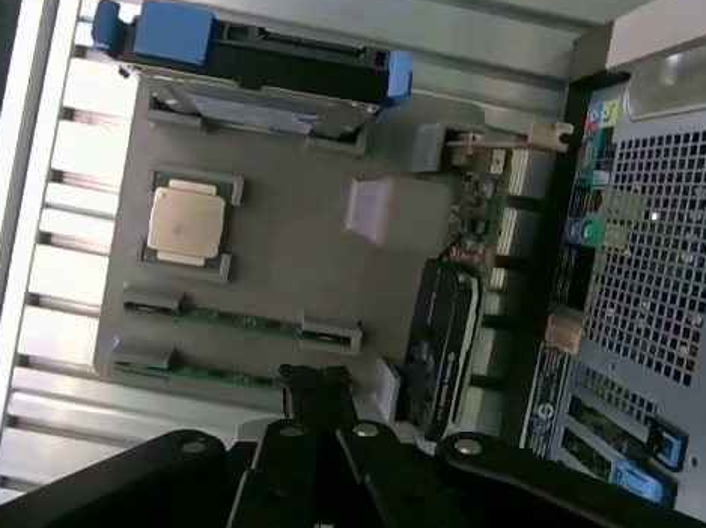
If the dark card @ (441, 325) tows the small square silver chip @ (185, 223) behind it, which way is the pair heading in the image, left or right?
Right

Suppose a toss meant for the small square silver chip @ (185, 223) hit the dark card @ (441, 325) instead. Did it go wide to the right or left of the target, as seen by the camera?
Right

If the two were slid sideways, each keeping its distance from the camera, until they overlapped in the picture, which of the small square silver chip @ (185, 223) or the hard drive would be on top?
The hard drive

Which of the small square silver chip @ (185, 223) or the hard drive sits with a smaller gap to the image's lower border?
The small square silver chip

